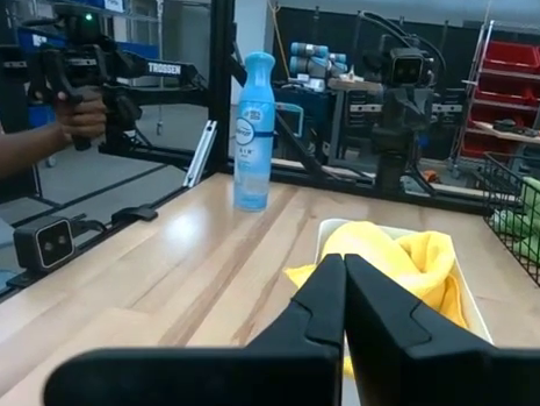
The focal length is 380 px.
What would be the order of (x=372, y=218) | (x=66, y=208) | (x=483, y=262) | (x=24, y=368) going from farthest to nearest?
(x=66, y=208)
(x=372, y=218)
(x=483, y=262)
(x=24, y=368)

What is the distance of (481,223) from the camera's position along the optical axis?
640mm

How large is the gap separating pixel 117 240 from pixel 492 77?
401.0 centimetres

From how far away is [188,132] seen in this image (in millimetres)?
4137

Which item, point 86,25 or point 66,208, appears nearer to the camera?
point 86,25

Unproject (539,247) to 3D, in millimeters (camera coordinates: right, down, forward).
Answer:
(360, 59, 468)

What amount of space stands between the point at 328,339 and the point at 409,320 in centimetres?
1.7

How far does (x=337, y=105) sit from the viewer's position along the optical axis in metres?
2.63

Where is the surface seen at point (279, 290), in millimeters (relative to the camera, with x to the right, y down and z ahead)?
(11, 96, 416)

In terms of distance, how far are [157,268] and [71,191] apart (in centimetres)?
285.5

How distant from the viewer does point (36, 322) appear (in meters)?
0.35

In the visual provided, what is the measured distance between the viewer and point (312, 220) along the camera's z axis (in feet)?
1.99

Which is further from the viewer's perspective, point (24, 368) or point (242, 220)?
point (242, 220)

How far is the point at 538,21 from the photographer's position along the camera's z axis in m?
3.44

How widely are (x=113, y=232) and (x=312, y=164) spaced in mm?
388

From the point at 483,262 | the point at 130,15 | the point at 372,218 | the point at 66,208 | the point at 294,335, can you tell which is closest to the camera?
the point at 294,335

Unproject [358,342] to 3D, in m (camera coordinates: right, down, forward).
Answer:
(0.020, 0.031, 0.083)

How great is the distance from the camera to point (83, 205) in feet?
8.93

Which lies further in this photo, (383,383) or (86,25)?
(86,25)

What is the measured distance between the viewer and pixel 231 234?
0.54m

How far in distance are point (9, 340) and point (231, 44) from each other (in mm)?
582

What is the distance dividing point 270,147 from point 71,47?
0.39 m

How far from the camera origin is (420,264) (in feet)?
1.15
